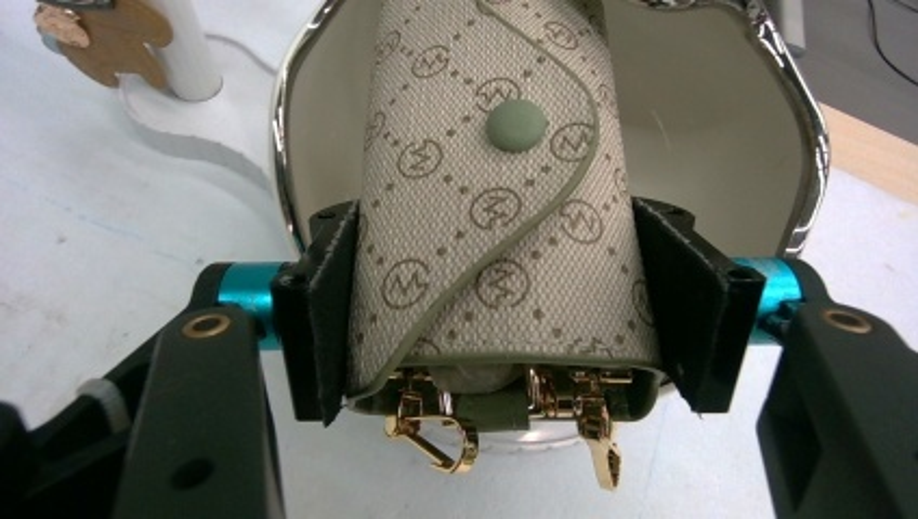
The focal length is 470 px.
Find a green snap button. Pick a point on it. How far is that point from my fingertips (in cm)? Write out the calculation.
Where the fingertips would meet: at (495, 286), depth ≈ 11.2 cm
Green snap button: at (518, 124), depth ≈ 9.1 cm
Ahead = object depth − fingertip depth = 9.1 − 11.2 = -2.1 cm
Right of the fingertips ≈ 0.3 cm
Down from the fingertips ≈ -3.2 cm
Straight-line distance = √(ahead² + right² + down²) = √((-2.1)² + 0.3² + (-3.2)²) = 3.8 cm
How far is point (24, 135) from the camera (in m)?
0.187
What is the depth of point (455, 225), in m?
0.088
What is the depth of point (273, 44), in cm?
22.6
